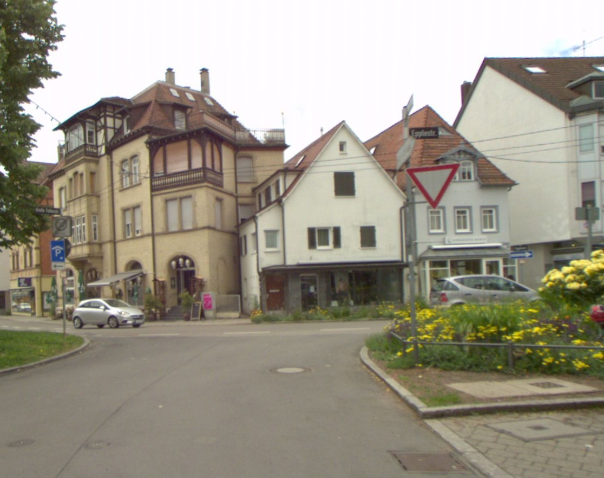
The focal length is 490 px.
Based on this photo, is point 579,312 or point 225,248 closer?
point 579,312

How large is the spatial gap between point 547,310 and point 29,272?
149 ft

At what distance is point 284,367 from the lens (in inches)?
370

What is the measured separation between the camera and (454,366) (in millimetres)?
7896

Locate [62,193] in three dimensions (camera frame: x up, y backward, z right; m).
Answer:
(3.93, -37.77, -19.81)

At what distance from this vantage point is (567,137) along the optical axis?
3143 centimetres

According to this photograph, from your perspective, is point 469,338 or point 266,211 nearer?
point 469,338

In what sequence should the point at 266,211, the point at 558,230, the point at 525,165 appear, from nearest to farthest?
the point at 266,211, the point at 558,230, the point at 525,165

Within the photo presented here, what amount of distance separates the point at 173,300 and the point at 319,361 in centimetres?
2037

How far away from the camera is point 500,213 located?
30.6 meters

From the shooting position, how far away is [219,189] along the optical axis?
29438mm

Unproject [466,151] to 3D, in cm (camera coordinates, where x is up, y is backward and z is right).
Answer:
(458, -3017, 828)

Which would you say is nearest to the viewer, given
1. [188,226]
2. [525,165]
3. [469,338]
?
[469,338]

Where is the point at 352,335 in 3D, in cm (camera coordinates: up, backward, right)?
(-284, -1504, 131)

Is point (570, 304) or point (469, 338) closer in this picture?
point (469, 338)

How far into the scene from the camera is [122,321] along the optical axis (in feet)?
68.9

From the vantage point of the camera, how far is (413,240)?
1154 inches

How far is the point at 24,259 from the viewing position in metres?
45.4

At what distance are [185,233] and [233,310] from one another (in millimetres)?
5751

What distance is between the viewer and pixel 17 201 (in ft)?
58.1

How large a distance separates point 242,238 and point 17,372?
861 inches

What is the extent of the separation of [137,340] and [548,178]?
26.7 m

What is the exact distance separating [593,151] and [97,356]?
94.2ft
